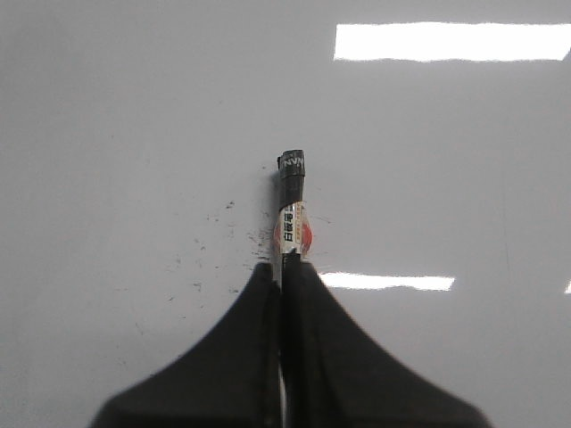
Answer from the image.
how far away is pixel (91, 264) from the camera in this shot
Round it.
About 34 cm
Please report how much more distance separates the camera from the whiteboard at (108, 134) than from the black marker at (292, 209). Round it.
About 5 cm
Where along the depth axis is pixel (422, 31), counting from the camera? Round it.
About 39 cm
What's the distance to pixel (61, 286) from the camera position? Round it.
About 33 cm
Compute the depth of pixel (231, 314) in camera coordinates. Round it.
About 8 cm
